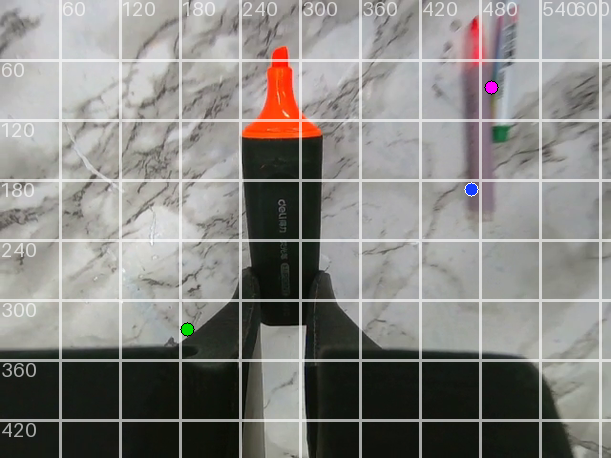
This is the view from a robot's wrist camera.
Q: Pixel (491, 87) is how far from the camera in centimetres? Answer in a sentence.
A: I'd say 19.7 centimetres.
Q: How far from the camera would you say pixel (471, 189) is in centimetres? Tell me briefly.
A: Depth: 20.3 centimetres.
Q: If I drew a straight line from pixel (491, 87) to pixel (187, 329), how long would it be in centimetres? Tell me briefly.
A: Around 20.5 centimetres.
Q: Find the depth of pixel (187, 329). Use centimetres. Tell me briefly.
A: 19.5 centimetres, roughly.
